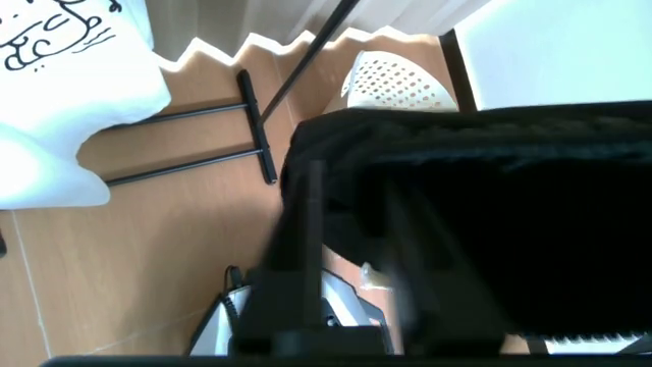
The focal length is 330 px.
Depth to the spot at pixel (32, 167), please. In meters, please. Close to 0.429 m.
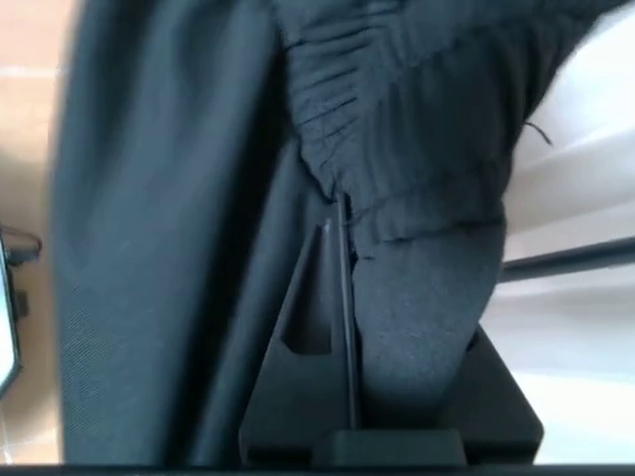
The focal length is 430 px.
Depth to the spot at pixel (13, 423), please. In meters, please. Close to 0.915 m.
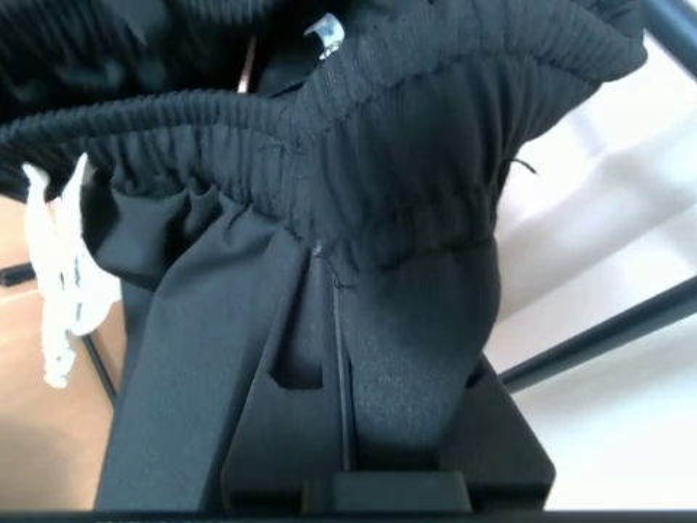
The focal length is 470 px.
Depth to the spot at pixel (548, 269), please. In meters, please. Close to 0.609 m.
